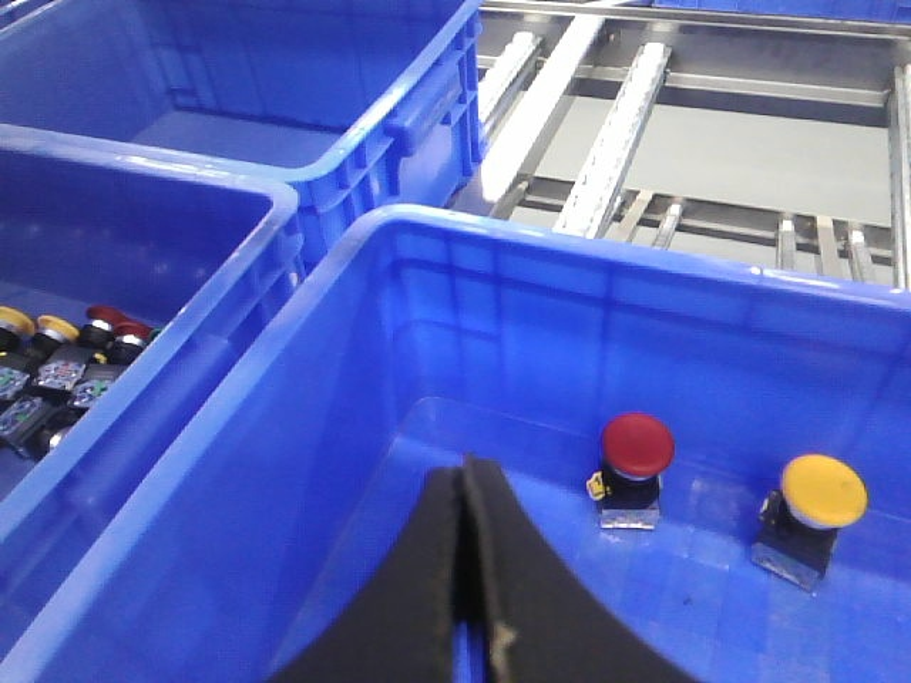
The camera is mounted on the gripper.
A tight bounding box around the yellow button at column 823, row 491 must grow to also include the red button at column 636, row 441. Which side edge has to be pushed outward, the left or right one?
Left.
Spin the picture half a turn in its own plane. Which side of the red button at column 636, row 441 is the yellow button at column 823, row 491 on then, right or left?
Left.
